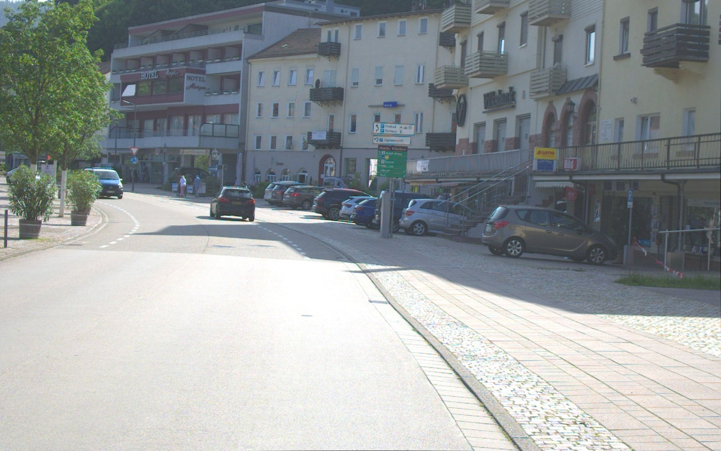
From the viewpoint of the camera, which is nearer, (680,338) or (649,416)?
(649,416)

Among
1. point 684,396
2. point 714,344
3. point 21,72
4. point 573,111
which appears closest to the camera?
point 684,396

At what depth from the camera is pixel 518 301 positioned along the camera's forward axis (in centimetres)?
2162

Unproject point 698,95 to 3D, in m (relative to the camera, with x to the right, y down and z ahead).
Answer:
(10.90, -4.00, 41.25)

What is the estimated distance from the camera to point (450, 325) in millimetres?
17168

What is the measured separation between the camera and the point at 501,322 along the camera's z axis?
1766 centimetres

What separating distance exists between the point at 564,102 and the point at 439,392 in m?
45.8

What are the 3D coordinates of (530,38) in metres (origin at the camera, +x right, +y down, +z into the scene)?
(8.11, -8.49, 60.46)

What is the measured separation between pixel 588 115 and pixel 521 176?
3694 mm

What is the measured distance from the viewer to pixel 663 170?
37464mm

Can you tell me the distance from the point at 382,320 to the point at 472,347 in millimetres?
3503

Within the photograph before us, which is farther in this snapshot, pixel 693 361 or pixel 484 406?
pixel 693 361

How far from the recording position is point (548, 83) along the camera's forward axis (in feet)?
186

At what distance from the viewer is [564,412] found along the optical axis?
9.68 m

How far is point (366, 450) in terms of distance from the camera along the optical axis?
8086mm

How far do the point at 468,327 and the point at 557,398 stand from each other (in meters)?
6.67

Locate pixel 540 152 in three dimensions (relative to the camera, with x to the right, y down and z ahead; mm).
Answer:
(7315, -2714, 51603)

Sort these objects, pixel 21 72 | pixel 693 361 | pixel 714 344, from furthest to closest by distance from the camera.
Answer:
pixel 21 72 → pixel 714 344 → pixel 693 361

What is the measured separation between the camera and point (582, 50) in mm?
53900

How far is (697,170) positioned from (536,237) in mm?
5655

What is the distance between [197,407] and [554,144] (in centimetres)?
4811

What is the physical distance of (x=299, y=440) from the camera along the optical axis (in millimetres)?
8389

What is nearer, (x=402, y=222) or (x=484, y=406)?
(x=484, y=406)
